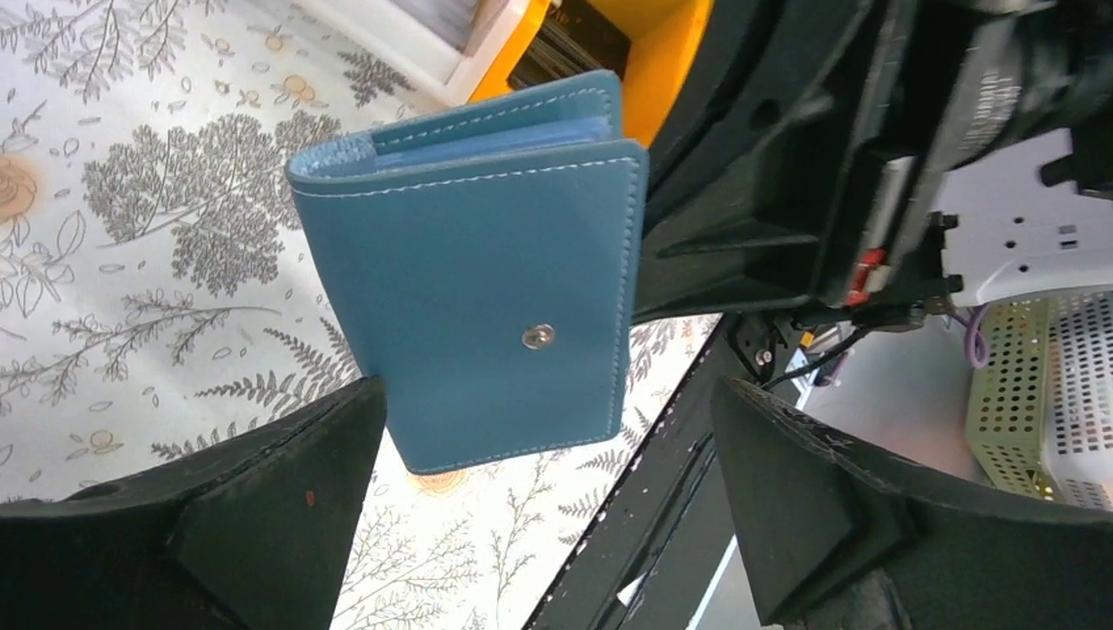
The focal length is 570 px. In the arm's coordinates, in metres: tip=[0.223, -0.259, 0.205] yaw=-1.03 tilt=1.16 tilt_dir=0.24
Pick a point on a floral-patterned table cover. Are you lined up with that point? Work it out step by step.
Floral-patterned table cover: at (172, 340)
Going straight down, the gripper lands at: (529, 394)
Offset right in the image: about -0.086 m
Offset up in the image: about 0.031 m
Image right, in the arm's axes = (cos(yaw), sin(yaw)) = (cos(-1.03), sin(-1.03)) = (0.515, -0.857)
Image up, in the arm's axes = (-sin(yaw), cos(yaw)) = (0.857, 0.515)
Move = offset right * image right + offset up * image up = -0.086 * (0.515, -0.857) + 0.031 * (0.857, 0.515) = (-0.018, 0.090) m
Target = tip + move = (0.223, -0.259) + (-0.018, 0.090) = (0.205, -0.169) m
Distance to move = sqrt((-0.018)^2 + 0.090^2) = 0.092 m
Lined up (within 0.02 m)? 0.092 >= 0.02, so no
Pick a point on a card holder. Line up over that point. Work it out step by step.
Card holder: at (469, 206)
Going straight down, the gripper lands at: (529, 394)
Offset right in the image: about -0.035 m
Offset up in the image: about 0.036 m
Image right, in the arm's axes = (cos(yaw), sin(yaw)) = (cos(-1.03), sin(-1.03)) = (0.515, -0.857)
Image up, in the arm's axes = (-sin(yaw), cos(yaw)) = (0.857, 0.515)
Move = offset right * image right + offset up * image up = -0.035 * (0.515, -0.857) + 0.036 * (0.857, 0.515) = (0.013, 0.049) m
Target = tip + move = (0.223, -0.259) + (0.013, 0.049) = (0.236, -0.210) m
Distance to move = sqrt(0.013^2 + 0.049^2) = 0.051 m
Lined up to begin with (within 0.02 m)? 0.051 >= 0.02, so no
